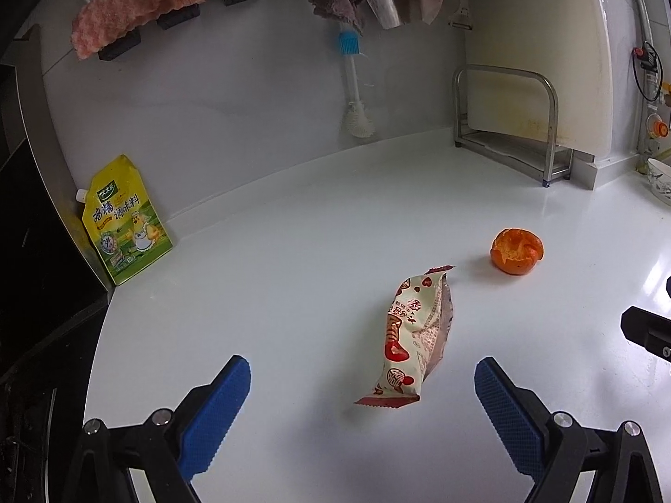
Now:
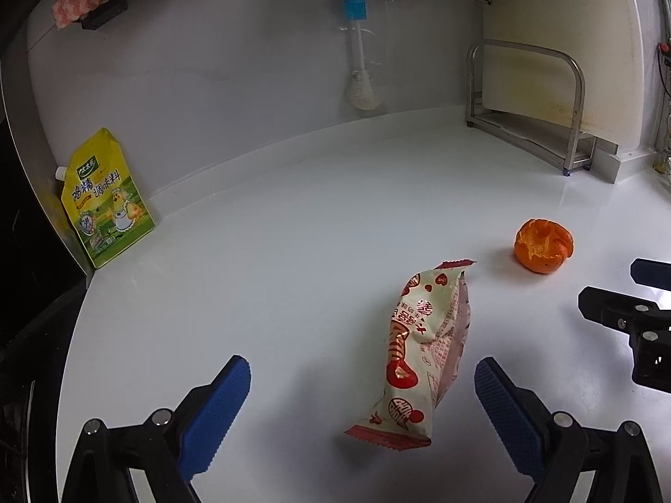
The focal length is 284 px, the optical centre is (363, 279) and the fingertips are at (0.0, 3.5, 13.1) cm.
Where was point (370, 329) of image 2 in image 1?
[368, 325]
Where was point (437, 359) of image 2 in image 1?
[426, 345]
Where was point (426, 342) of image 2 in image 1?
[416, 330]
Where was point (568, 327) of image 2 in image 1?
[542, 321]
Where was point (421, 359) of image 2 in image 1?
[412, 342]
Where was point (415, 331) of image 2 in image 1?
[407, 321]
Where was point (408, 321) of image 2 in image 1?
[401, 314]
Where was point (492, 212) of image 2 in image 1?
[473, 223]
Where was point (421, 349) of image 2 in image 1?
[412, 336]
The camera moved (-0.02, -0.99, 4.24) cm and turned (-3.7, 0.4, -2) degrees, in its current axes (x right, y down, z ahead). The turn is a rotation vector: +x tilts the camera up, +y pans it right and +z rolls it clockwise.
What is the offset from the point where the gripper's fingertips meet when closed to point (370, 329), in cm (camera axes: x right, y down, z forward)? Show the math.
Match in image 1: (368, 325)
Lens distortion: small
Corrected for the turn = (368, 325) rotated by (3.7, -0.4, 2) degrees = (365, 306)
Shift in y = 306 - 329 = -23 px
Pixels from centre = 306 - 279 = 27 px
Depth = (focal length * move down - pixels from centre * move ahead) / shift = (284 * (-0.99) - 27 * 4.24) / (-23) = (-281.16 - 114.48) / (-23) = -395.64 / (-23) = 17.2 cm
Right of the camera = (x - centre x) * depth / focal length = (370 - 363) * 17.2 / 284 = 0.4 cm
Down from the camera = (y - centre y) * depth / focal length = (329 - 279) * 17.2 / 284 = 3.0 cm
Offset = (right, down, depth) - fingertips = (0.4, 3.0, 17.2) - (0.0, 3.5, 13.1) = (0.4, -0.5, 4.1) cm
Between the fingers? no
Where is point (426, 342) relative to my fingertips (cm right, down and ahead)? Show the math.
Match in image 1: (416, 330)
Lens distortion: small
Corrected for the turn = (416, 330) rotated by (3.7, -0.4, 2) degrees = (412, 313)
Shift in y = 313 - 342 = -29 px
Pixels from centre = 313 - 279 = 34 px
Depth = (focal length * move down - pixels from centre * move ahead) / shift = (284 * (-0.99) - 34 * 4.24) / (-29) = (-281.16 - 144.16) / (-29) = -425.32 / (-29) = 14.7 cm
Right of the camera = (x - centre x) * depth / focal length = (426 - 363) * 14.7 / 284 = 3.3 cm
Down from the camera = (y - centre y) * depth / focal length = (342 - 279) * 14.7 / 284 = 3.3 cm
Offset = (right, down, depth) - fingertips = (3.3, 3.3, 14.7) - (0.0, 3.5, 13.1) = (3.3, -0.2, 1.6) cm
Between the fingers? no
